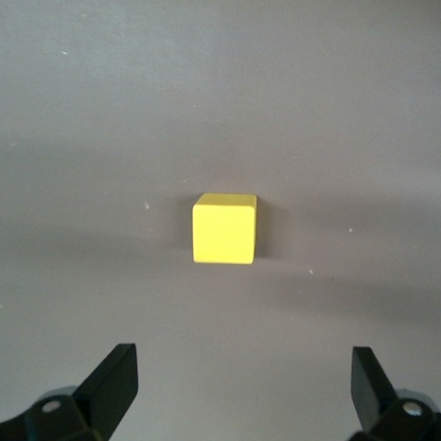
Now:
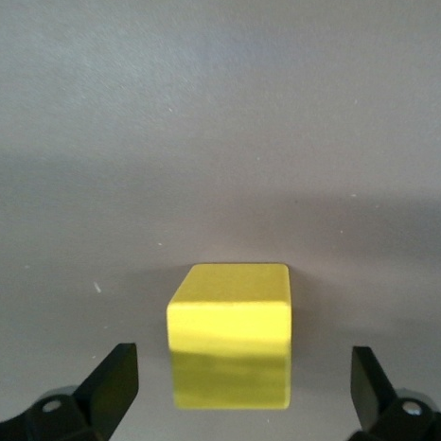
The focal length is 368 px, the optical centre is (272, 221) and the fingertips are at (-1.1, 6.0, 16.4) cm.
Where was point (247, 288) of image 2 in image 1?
[233, 201]
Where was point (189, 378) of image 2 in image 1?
[202, 244]
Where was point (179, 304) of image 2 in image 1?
[198, 205]
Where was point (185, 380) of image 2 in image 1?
[200, 246]
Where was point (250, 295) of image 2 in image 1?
[234, 203]
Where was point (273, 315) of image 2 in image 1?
[246, 213]
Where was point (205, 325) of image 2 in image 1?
[212, 217]
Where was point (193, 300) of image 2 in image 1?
[205, 204]
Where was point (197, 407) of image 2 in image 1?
[205, 260]
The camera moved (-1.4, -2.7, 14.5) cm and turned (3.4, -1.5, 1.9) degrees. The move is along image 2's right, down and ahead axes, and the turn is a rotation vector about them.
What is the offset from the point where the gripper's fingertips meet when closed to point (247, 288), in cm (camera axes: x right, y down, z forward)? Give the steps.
Same point in image 1: (233, 201)
Lens distortion: small
Without the rotation = (233, 201) rotated by (-3.4, 1.5, -1.9) degrees = (242, 224)
Shift in y = 224 − 288 = -64 px
Pixels from centre = 224 − 221 = 3 px
Depth = (focal length × move down − pixels from centre × move ahead) / shift = (368 × (-2.7) − 3 × 14.5) / (-64) = (-993.6 − 43.5) / (-64) = -1037.1 / (-64) = 16.2 cm
Right of the camera = (x − centre x) × depth / focal length = (247 − 272) × 16.2 / 368 = -1.1 cm
Down from the camera = (y − centre y) × depth / focal length = (288 − 221) × 16.2 / 368 = 2.9 cm
From the fingertips = (right, down, depth) − fingertips = (-1.1, 2.9, 16.2) − (-1.1, 6.0, 16.4) = (0.0, -3.1, -0.2) cm
Between the fingers? no
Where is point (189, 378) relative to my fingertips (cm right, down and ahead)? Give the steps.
Same point in image 1: (202, 244)
Lens distortion: small
Without the rotation = (202, 244) rotated by (-3.4, 1.5, -1.9) degrees = (213, 268)
Shift in y = 268 − 378 = -110 px
Pixels from centre = 268 − 221 = 47 px
Depth = (focal length × move down − pixels from centre × move ahead) / shift = (368 × (-2.7) − 47 × 14.5) / (-110) = (-993.6 − 681.5) / (-110) = -1675.1 / (-110) = 15.2 cm
Right of the camera = (x − centre x) × depth / focal length = (189 − 272) × 15.2 / 368 = -3.4 cm
Down from the camera = (y − centre y) × depth / focal length = (378 − 221) × 15.2 / 368 = 6.5 cm
From the fingertips = (right, down, depth) − fingertips = (-3.4, 6.5, 15.2) − (-1.1, 6.0, 16.4) = (-2.3, 0.5, -1.2) cm
Between the fingers? maybe
